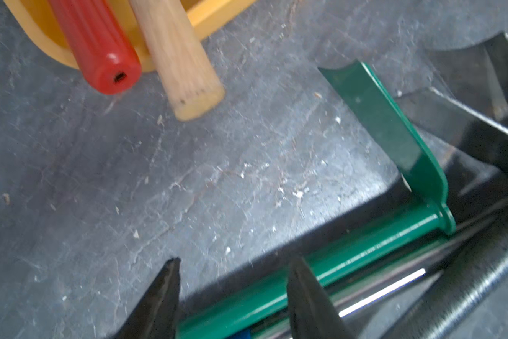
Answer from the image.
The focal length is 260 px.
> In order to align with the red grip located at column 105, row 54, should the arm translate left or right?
Left.
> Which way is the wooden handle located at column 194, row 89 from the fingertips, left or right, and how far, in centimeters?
Left 1.6cm.
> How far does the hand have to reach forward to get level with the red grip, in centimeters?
5.5cm.
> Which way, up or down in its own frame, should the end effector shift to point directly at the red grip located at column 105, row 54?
Up.
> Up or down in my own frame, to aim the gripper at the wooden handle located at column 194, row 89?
Up.
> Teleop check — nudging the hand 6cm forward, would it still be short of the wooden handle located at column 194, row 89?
No.
